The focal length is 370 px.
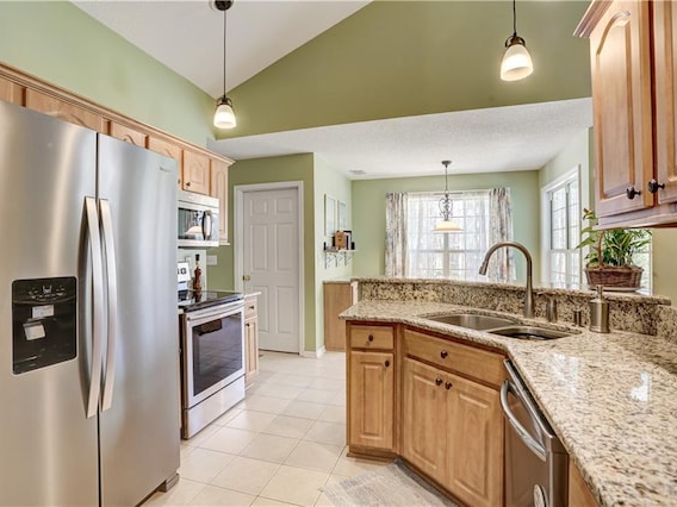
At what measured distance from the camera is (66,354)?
142 centimetres

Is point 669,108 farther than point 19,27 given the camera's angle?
No

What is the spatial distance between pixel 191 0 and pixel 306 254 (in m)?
2.73

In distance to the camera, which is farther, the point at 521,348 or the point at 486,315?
the point at 486,315

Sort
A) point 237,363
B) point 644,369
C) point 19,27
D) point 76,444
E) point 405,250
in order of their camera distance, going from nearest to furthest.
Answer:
point 644,369 < point 76,444 < point 19,27 < point 237,363 < point 405,250

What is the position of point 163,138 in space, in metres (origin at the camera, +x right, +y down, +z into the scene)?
(-1.37, -0.90, 2.86)

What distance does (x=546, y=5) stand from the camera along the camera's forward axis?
122 inches

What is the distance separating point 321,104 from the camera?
369 centimetres

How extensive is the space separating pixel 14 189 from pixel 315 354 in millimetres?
3724

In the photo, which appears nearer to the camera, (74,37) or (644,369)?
(644,369)

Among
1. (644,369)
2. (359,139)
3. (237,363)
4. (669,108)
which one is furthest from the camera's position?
(359,139)

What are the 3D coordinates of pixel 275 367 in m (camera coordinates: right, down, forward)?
(-0.71, 1.29, 4.17)

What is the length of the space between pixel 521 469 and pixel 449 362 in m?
0.59

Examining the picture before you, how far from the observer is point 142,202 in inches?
71.4

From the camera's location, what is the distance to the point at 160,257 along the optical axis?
76.1 inches

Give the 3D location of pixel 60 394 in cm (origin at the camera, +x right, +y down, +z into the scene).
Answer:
(-108, 55, 140)

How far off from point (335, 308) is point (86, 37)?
3.61 meters

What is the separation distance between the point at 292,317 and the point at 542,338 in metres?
3.21

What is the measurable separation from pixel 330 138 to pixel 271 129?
2.15 feet

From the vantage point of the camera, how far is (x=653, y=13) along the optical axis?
3.60 feet

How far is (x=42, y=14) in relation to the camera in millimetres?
2270

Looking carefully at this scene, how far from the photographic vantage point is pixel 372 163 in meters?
5.27

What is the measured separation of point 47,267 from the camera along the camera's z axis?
1347 millimetres
